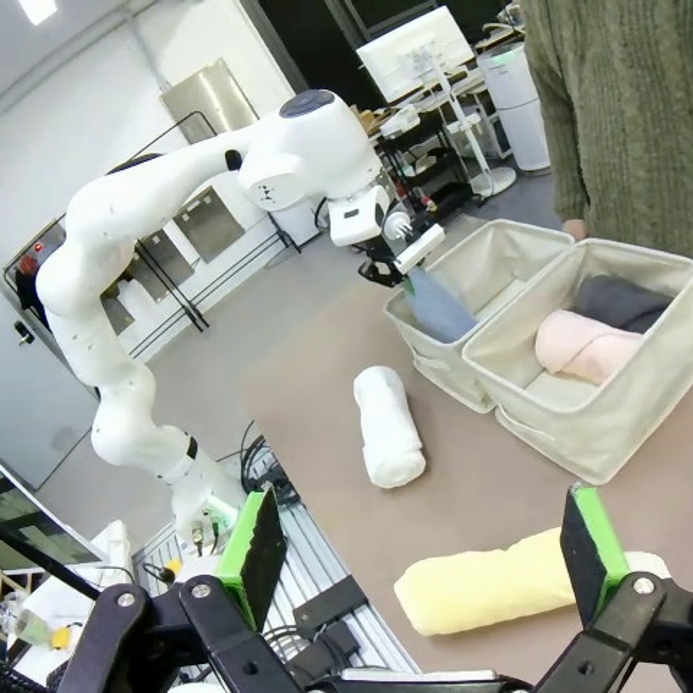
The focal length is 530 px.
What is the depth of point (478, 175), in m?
3.48
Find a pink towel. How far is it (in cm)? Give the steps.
Pixel: (575, 345)
Opposite edges: (576, 376), (595, 320)
Span in the image = sqrt((595 - 576)^2 + (376 - 320)^2) = 59 px
Real span ≈ 8.4 cm
Distance from the camera = focal length * real span / span in the image = 530 * 8.4 / 59 = 75.5 cm
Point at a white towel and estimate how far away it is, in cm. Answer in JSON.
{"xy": [396, 462], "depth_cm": 71.7}
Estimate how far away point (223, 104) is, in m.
3.83
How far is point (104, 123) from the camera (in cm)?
335.3
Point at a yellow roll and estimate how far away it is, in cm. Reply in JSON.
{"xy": [469, 591], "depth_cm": 51.2}
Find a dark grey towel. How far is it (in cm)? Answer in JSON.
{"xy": [614, 302], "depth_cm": 70.1}
